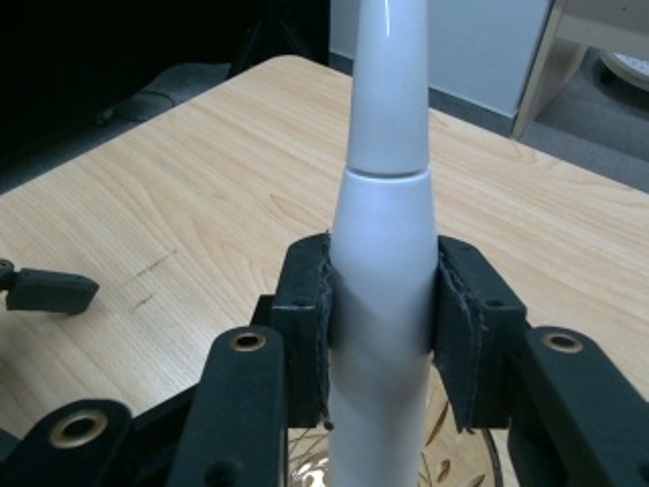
The white tapered handle @ (x=386, y=203) appears at a camera distance of 80mm.
A straight line from the white tapered handle @ (x=386, y=203) to the spot at pixel (x=71, y=35) would be 1433mm long.
From where the picture was taken, the spot at pixel (x=284, y=165) is about 359mm away.
The direct distance between the spot at pixel (x=177, y=181) and the spot at pixel (x=147, y=78) works out to 1289mm.
The range from the camera to the spot at pixel (x=203, y=268) is 291mm.
Relative to the camera, the spot at pixel (x=621, y=138) sits at a depth of 1299mm.
Out of the spot at pixel (x=147, y=78) and the spot at pixel (x=71, y=35), the one further from the camera is the spot at pixel (x=147, y=78).
